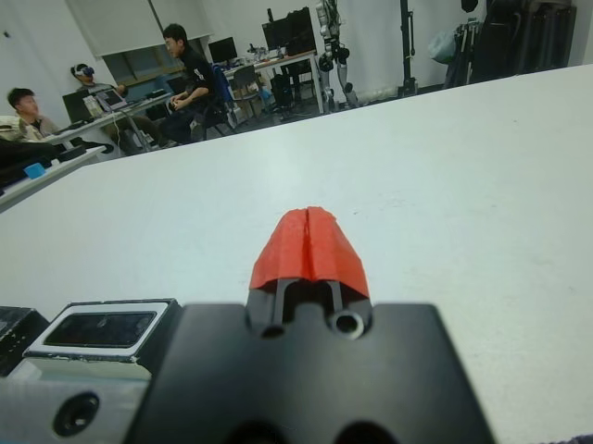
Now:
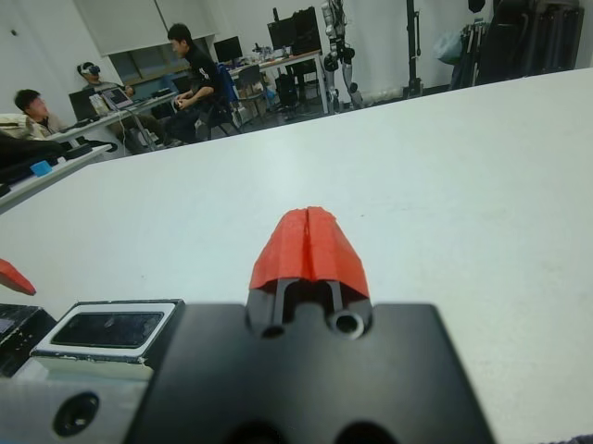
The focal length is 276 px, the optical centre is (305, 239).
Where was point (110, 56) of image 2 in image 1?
[104, 58]
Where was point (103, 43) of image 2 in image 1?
[97, 44]
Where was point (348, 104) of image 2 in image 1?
[344, 104]
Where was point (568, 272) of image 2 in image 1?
[560, 266]
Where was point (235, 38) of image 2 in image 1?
[230, 39]
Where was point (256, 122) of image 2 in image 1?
[251, 122]
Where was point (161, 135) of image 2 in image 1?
[156, 136]
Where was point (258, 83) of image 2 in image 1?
[254, 84]
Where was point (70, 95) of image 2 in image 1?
[64, 97]
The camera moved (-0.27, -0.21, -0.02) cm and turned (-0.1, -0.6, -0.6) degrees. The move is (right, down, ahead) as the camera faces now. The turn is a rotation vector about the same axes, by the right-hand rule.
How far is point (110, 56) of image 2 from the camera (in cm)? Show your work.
Match in image 1: (104, 58)
Lens distortion: small
With the camera's turn undone = (104, 58) rotated by (0.1, 0.6, 0.6) degrees = (110, 57)
Disparity in y = 57 - 56 = 1 px, too small to triangulate
Depth: about 293.4 cm
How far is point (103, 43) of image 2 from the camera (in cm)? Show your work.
Match in image 1: (97, 44)
Lens distortion: small
With the camera's turn undone = (97, 44) rotated by (0.1, 0.6, 0.6) degrees = (103, 43)
Disparity in x = 103 - 103 = 0 px, too small to triangulate
Depth: about 280.8 cm
